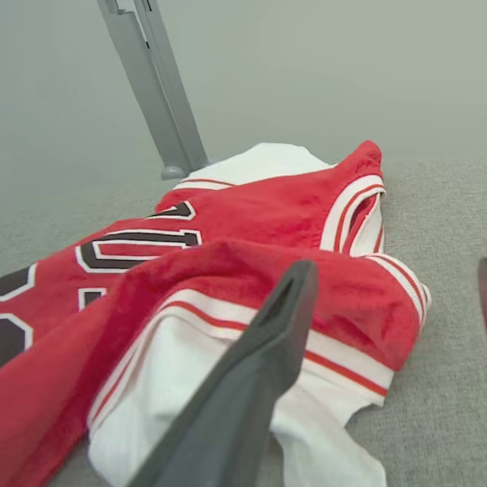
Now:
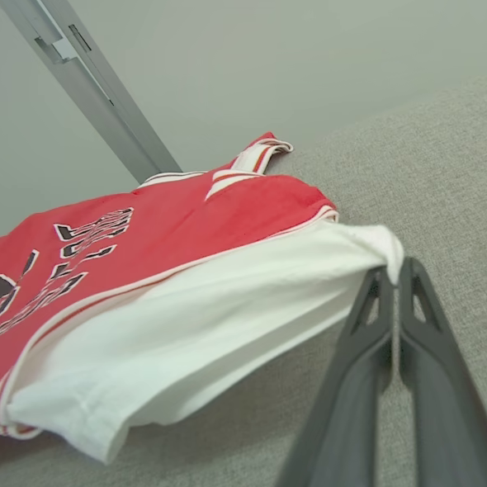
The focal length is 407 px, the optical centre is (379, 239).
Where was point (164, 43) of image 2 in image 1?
[225, 25]
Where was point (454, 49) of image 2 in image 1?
out of view
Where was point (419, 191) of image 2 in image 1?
[460, 257]
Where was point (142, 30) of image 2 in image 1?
[207, 8]
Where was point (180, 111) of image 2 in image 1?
[219, 91]
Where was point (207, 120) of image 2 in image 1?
[243, 107]
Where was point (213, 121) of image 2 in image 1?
[248, 110]
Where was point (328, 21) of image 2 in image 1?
[385, 49]
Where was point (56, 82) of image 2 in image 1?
[106, 31]
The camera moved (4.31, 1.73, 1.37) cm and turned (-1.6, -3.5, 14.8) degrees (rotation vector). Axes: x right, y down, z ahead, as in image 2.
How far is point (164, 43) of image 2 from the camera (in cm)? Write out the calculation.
In image 1: (225, 25)
Lens distortion: small
Corrected for the turn = (225, 25) rotated by (1.6, 3.5, -14.8) degrees = (201, 59)
Disparity in x = 201 - 164 = 37 px
Pixels from centre = 201 - 379 = -178 px
Depth = (focal length · move right - pixels from centre · move ahead) / disparity = (407 · 4.31 - (-178) · 1.37) / 37 = (1754.17 - (-243.86)) / 37 = 1998.03 / 37 = 54.0 cm
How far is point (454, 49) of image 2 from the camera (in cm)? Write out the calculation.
In image 1: out of view, so can't triangulate
Estimated depth ≈ 62.2 cm
